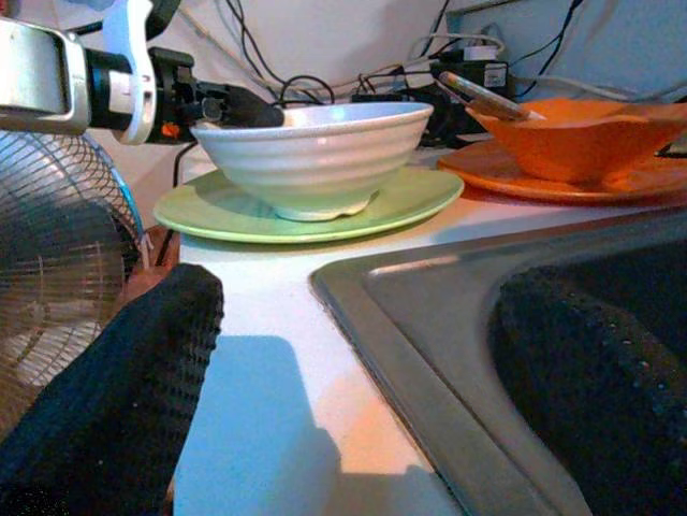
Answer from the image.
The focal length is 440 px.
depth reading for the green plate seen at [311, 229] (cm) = 27.1
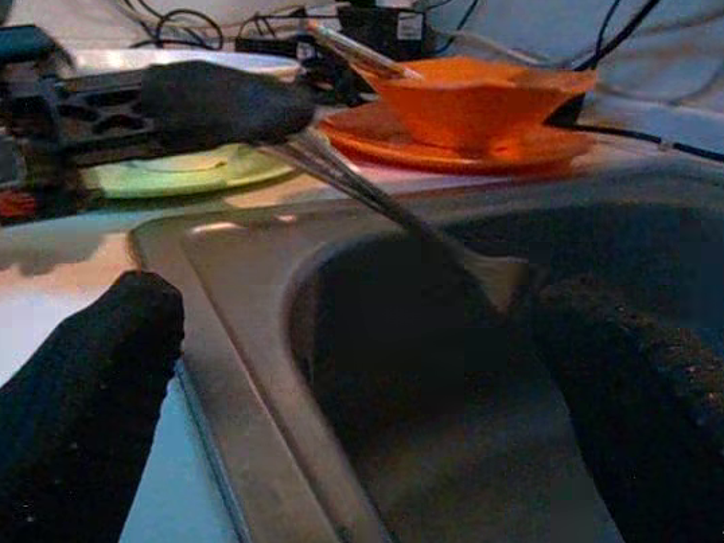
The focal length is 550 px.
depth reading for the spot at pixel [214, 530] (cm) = 11.4
